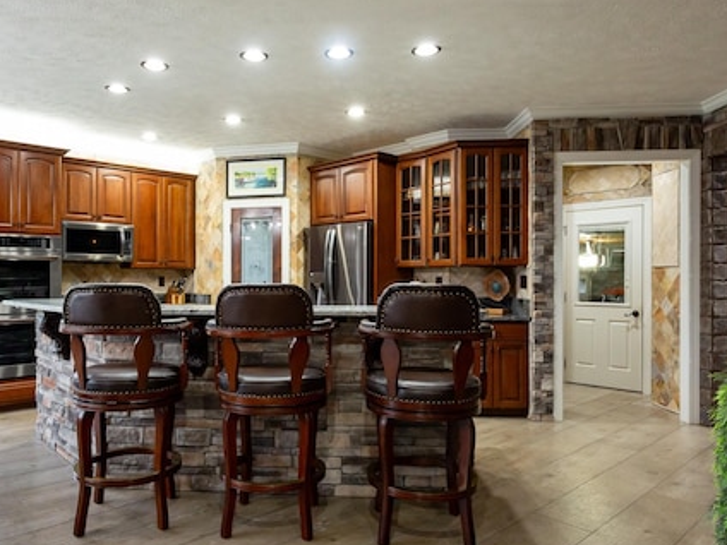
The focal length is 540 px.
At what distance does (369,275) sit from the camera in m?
5.56

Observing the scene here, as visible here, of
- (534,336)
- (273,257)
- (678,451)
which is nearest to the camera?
(678,451)

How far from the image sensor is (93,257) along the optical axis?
5303 mm

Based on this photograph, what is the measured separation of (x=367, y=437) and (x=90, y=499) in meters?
1.51

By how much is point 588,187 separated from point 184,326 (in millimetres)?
5531

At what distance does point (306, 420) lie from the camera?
8.18 feet

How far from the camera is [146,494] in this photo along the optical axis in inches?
115

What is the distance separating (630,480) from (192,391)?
2740mm

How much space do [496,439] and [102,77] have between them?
4.05m

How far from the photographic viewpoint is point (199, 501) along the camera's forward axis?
2857 mm

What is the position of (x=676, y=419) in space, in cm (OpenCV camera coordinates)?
(276, 131, 513)

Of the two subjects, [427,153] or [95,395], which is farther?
[427,153]

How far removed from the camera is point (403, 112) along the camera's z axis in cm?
488

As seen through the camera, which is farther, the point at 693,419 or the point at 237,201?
the point at 237,201

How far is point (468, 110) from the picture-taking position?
4.86m

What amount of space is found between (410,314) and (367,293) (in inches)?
124

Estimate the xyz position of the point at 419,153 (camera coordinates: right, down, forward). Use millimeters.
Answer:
(541, -1205, 5543)

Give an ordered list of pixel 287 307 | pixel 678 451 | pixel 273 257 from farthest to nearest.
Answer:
pixel 273 257 → pixel 678 451 → pixel 287 307

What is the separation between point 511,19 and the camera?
123 inches

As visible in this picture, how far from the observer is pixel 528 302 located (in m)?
5.01

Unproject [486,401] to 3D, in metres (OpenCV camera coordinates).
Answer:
(1.09, 1.18, 5.01)

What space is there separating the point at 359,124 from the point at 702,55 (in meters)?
2.67
